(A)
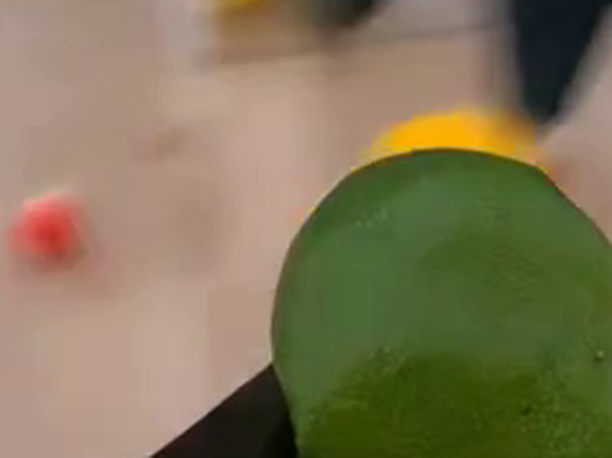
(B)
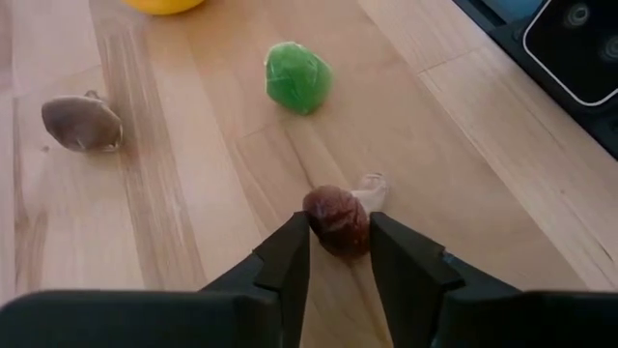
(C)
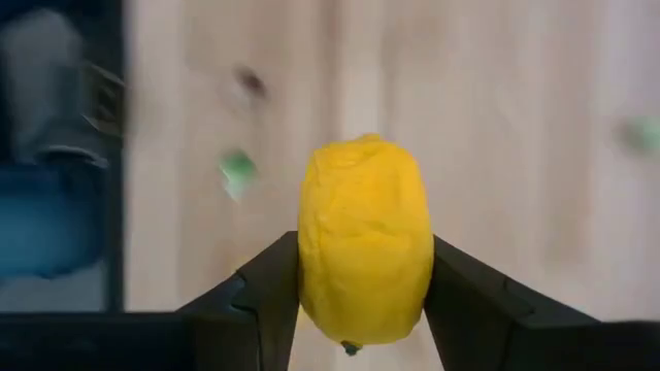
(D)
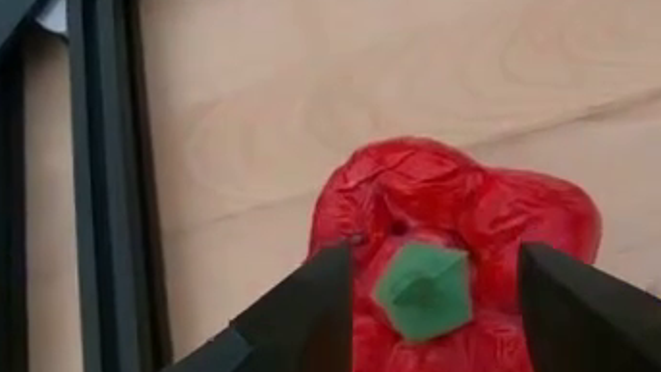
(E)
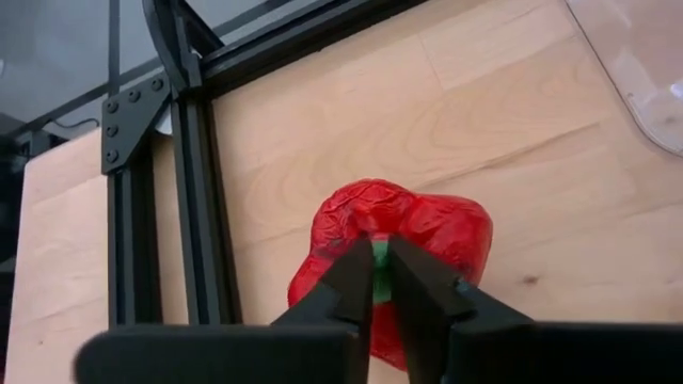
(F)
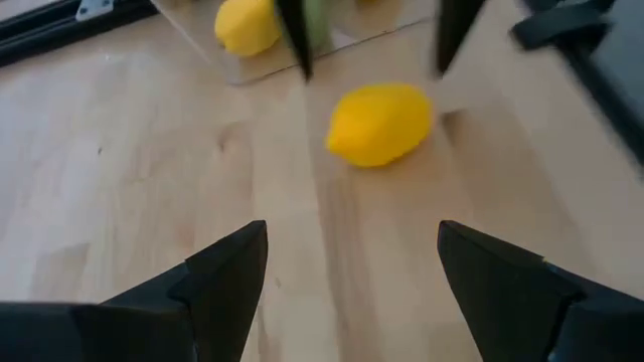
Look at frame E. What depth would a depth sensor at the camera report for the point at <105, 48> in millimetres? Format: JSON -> {"value_mm": 1790}
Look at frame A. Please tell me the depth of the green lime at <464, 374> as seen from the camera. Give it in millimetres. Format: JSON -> {"value_mm": 76}
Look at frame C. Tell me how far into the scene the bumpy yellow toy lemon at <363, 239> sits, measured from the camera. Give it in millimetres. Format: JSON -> {"value_mm": 82}
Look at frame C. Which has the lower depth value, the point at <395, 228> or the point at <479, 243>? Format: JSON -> {"value": "point at <395, 228>"}
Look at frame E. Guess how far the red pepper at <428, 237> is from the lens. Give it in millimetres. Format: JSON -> {"value_mm": 113}
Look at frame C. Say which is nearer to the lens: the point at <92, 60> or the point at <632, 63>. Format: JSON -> {"value": "point at <92, 60>"}
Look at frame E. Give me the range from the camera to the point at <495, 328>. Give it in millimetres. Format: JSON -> {"value_mm": 56}
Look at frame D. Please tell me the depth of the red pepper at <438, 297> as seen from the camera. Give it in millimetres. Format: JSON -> {"value_mm": 125}
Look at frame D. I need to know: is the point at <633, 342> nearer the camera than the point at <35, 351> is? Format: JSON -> {"value": true}
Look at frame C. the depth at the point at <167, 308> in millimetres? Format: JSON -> {"value_mm": 292}
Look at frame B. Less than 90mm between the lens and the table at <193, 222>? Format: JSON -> {"value": false}
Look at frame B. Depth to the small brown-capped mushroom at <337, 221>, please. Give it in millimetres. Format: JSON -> {"value_mm": 102}
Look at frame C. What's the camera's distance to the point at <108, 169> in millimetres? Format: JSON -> {"value_mm": 291}
